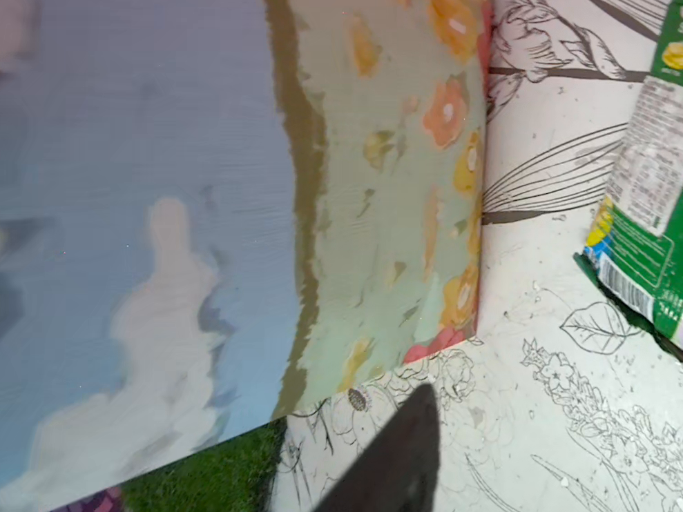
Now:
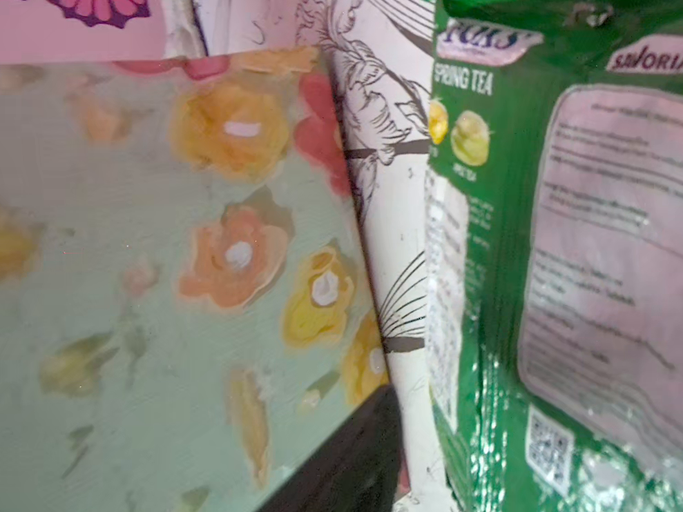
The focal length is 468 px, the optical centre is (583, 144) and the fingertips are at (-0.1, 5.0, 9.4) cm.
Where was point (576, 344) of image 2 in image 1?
out of view
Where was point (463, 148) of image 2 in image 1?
out of view
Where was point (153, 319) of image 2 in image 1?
[410, 134]
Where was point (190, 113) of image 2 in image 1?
[431, 5]
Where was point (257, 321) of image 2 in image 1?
[445, 162]
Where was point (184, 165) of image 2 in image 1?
[435, 38]
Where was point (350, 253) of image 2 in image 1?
[482, 141]
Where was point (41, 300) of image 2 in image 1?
[373, 96]
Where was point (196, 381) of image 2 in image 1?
[416, 187]
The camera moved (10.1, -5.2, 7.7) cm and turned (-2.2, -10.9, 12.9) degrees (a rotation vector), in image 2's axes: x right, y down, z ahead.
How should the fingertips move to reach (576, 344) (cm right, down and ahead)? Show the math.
Match in image 1: out of view, so can't triangulate
Depth by eye ~ 8.4 cm
Right of the camera ~ -0.1 cm
Down from the camera ~ 3.4 cm
From the fingertips = (right, down, depth) - fingertips = (-0.1, 3.4, 8.4) - (-0.1, 5.0, 9.4) = (0.0, -1.6, -1.0) cm
Would the fingertips close on that exact spot? no
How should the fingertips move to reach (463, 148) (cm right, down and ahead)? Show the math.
Match in image 1: out of view, so can't triangulate
Depth by eye ~ 10.7 cm
Right of the camera = (x - centre x) * depth / focal length = (463 - 583) * 10.7 / 468 = -2.7 cm
Down from the camera = (y - centre y) * depth / focal length = (148 - 144) * 10.7 / 468 = 0.1 cm
From the fingertips = (right, down, depth) - fingertips = (-2.7, 0.1, 10.7) - (-0.1, 5.0, 9.4) = (-2.6, -4.9, 1.3) cm
Would the fingertips close on that exact spot? no
